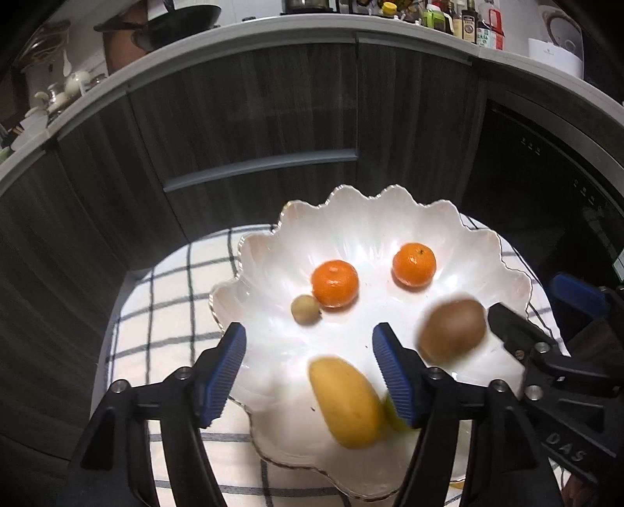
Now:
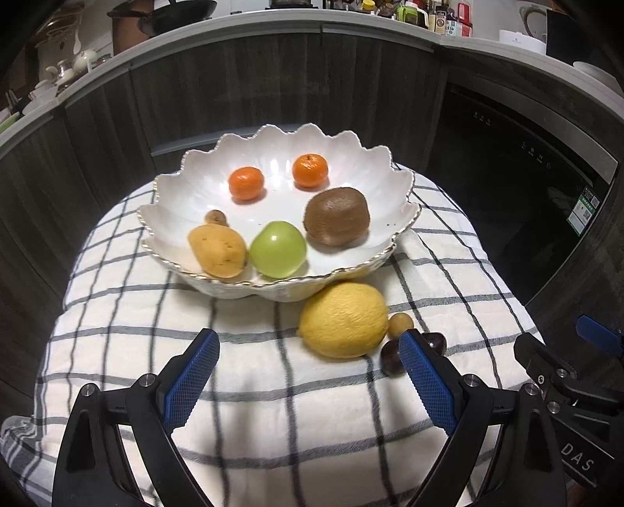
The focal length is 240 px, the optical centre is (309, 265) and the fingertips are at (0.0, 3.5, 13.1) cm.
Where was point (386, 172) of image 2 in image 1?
[495, 266]
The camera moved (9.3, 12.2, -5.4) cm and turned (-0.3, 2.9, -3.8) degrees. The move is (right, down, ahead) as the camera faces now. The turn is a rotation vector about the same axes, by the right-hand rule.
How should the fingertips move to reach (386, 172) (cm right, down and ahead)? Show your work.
In image 1: (495, 266)
Lens distortion: too large to triangulate
Depth ≈ 25.6 cm
Right of the camera ≈ 9.0 cm
Down from the camera ≈ -10.8 cm
Offset = (right, down, depth) − fingertips = (9.0, -10.8, 25.6) − (0.0, 3.5, 13.1) = (9.0, -14.3, 12.5) cm
Is that point where the fingertips would close? no
